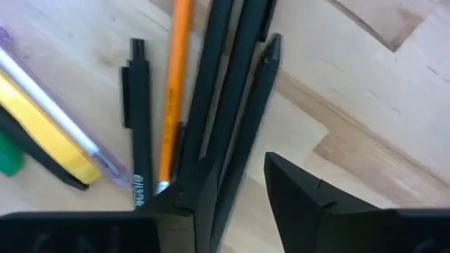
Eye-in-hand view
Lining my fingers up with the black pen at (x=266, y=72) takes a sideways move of 0.3 inches right.
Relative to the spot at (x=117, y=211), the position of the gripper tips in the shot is higher.
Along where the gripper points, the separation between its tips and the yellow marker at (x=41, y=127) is 0.5 inches.
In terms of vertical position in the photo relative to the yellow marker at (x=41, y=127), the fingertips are further down.
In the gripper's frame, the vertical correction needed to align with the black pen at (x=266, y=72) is 1.7 inches up.
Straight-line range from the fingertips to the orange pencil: 3.0 inches.
